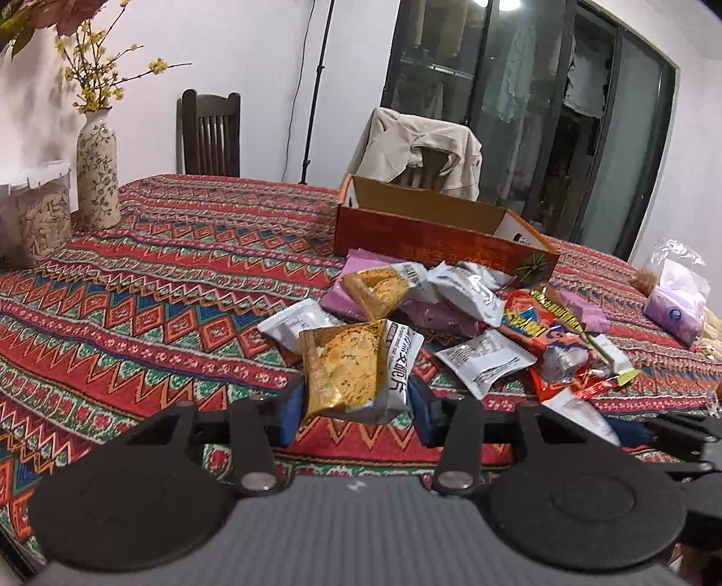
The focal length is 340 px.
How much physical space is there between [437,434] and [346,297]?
0.731 feet

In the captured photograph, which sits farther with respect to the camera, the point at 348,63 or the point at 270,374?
the point at 348,63

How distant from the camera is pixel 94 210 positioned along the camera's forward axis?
14.63 inches

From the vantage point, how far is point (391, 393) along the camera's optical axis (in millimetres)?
133

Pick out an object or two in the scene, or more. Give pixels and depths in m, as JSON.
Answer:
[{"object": "open box", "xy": [445, 230], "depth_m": 0.404}, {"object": "yellow snack packet", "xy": [350, 368], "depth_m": 0.139}]

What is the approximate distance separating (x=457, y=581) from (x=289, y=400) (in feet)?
0.28

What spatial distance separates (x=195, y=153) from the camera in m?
0.78

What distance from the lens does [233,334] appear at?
0.27 meters

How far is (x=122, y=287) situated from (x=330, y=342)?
0.27 meters

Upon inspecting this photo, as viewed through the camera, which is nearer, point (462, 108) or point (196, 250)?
point (196, 250)

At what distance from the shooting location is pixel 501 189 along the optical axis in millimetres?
2404

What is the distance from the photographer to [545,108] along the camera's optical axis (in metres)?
1.89

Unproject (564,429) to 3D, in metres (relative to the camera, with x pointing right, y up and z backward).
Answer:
(0.056, -0.035, -0.075)

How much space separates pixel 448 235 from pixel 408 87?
6.430 ft

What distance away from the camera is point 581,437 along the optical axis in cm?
6.8

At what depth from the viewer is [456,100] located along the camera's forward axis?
6.165 ft

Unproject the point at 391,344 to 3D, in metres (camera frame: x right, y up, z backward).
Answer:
(0.014, -0.019, -0.147)

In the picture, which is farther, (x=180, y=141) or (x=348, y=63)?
(x=348, y=63)
